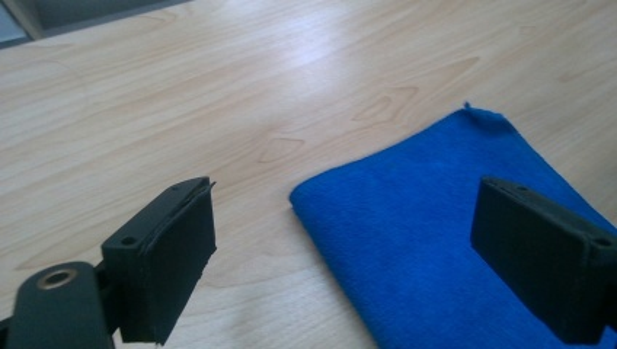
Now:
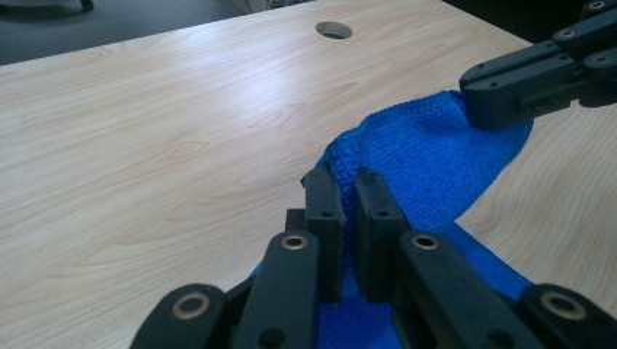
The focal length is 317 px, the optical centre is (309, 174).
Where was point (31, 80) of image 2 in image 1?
[89, 54]
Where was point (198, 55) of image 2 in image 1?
[277, 20]
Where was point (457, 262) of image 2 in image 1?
on the gripper
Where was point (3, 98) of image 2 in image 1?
[61, 77]
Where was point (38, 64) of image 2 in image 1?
[95, 33]
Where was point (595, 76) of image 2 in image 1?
moved
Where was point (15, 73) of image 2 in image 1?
[71, 45]
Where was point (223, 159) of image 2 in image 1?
[326, 165]
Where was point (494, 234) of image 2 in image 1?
out of view
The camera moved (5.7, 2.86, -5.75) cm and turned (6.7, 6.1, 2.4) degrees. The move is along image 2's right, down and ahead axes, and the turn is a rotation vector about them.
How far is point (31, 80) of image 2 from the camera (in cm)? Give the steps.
Match in image 1: (89, 54)
Lens distortion: small
Without the rotation = (89, 54) rotated by (-6.7, -6.1, -2.4) degrees = (40, 97)
Disparity in y = 97 - 80 = 17 px
Pixels from centre = 97 - 174 = -77 px
Depth = (focal length · move down - pixels from centre · move ahead) / disparity = (317 · 2.86 - (-77) · (-5.75)) / 17 = (906.62 - 442.75) / 17 = 463.87 / 17 = 27.3 cm
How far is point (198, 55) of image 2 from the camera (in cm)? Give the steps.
Match in image 1: (277, 20)
Lens distortion: small
Without the rotation = (277, 20) rotated by (-6.7, -6.1, -2.4) degrees = (239, 63)
Disparity in x = 239 - 198 = 41 px
Pixels from centre = 239 - 309 = -70 px
Depth = (focal length · move right - pixels from centre · move ahead) / disparity = (317 · 5.7 - (-70) · (-5.75)) / 41 = (1806.9 - 402.5) / 41 = 1404.4 / 41 = 34.3 cm
